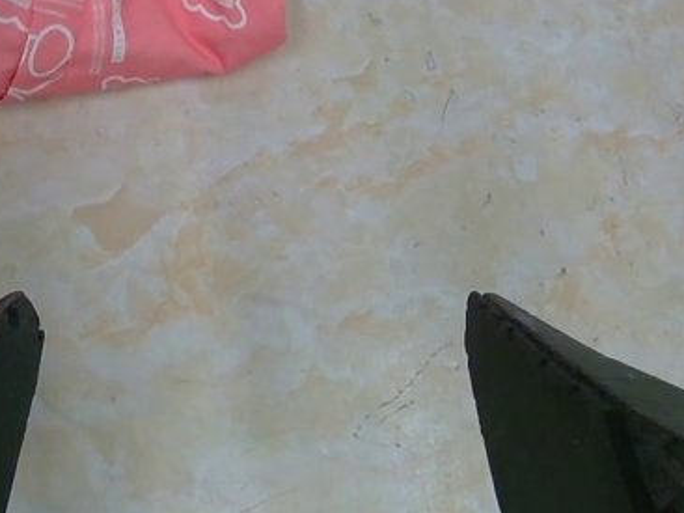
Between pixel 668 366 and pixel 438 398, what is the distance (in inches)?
5.07

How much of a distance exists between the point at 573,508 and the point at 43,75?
27.4cm

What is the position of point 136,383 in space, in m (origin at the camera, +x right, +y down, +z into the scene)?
(-0.092, 0.057, 0.322)

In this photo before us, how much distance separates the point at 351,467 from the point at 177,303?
0.361 feet

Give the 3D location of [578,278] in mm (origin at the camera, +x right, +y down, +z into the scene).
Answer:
(122, 11, 398)

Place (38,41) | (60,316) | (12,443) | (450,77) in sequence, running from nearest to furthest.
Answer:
(12,443) < (38,41) < (60,316) < (450,77)

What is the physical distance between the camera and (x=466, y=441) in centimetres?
36.3

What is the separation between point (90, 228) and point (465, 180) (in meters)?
0.193

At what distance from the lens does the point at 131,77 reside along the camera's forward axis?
1.072ft

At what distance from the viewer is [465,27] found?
41.0 centimetres

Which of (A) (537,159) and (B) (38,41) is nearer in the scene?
(B) (38,41)

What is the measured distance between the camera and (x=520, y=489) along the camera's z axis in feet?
0.411

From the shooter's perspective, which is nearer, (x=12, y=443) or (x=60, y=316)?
(x=12, y=443)

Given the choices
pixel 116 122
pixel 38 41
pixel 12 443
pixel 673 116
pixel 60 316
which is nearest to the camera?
pixel 12 443

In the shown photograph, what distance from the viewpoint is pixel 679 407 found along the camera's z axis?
0.096 meters

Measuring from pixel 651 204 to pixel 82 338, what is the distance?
1.015ft

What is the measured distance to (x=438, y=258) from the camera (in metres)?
0.377

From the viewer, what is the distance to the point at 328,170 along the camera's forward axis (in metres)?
0.370

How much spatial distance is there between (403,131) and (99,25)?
16.5 centimetres

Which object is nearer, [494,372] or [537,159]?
[494,372]

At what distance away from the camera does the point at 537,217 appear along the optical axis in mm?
398

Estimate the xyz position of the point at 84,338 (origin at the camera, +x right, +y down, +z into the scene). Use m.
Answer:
(-0.116, 0.037, 0.319)

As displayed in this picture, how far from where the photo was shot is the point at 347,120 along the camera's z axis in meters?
0.378
